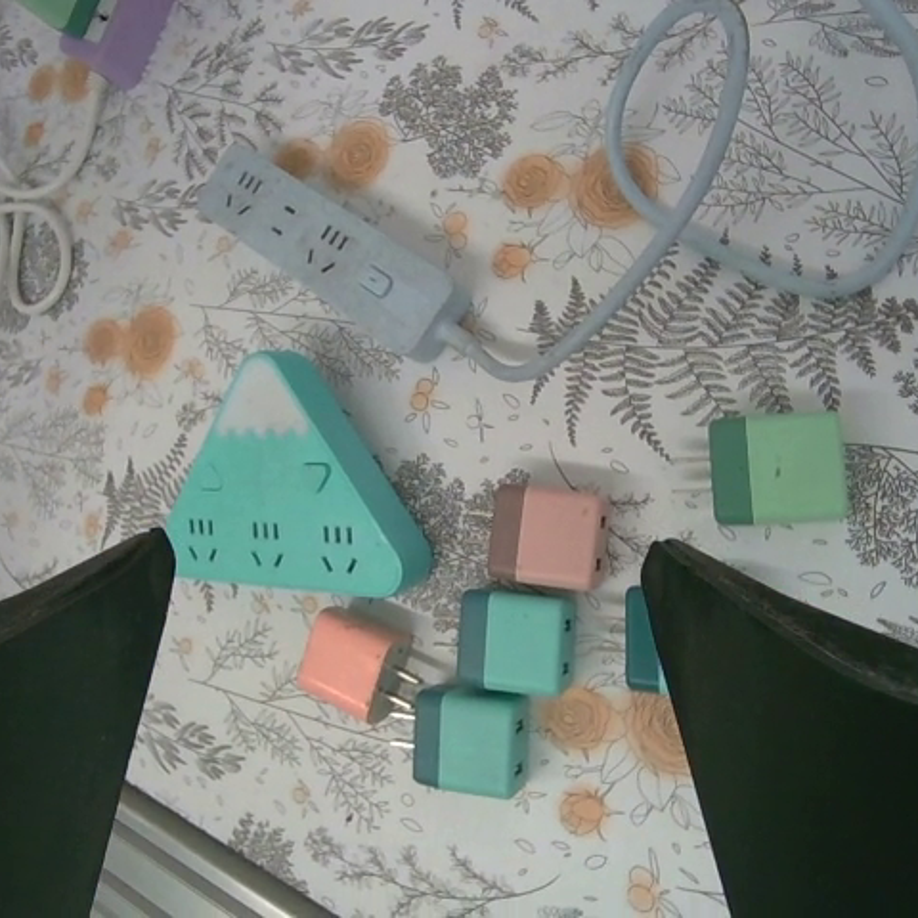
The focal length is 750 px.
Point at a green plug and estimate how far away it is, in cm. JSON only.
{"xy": [779, 463], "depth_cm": 27.6}
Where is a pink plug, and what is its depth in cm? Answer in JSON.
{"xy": [349, 660], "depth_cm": 34.9}
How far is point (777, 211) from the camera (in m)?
0.312
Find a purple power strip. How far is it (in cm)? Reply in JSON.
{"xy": [125, 48], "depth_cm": 48.6}
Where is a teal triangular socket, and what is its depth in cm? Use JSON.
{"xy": [285, 505], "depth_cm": 36.3}
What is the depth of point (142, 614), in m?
0.133
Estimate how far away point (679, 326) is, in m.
0.325
